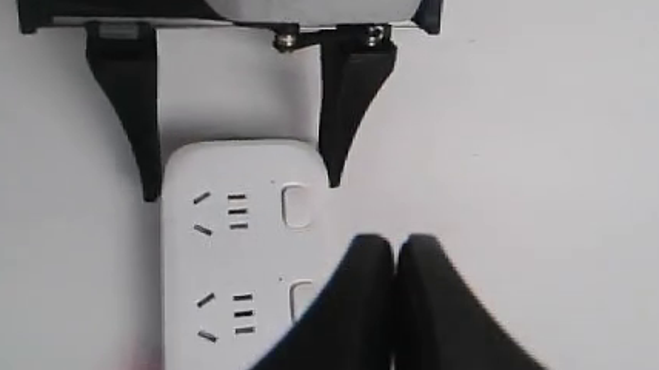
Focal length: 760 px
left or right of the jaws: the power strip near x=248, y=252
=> Left, no doubt.
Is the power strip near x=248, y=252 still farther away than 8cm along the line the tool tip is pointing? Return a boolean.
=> True
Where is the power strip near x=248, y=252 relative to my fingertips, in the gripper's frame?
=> It's 5.7cm to the left, 9.2cm down and 18.1cm forward in the gripper's frame.
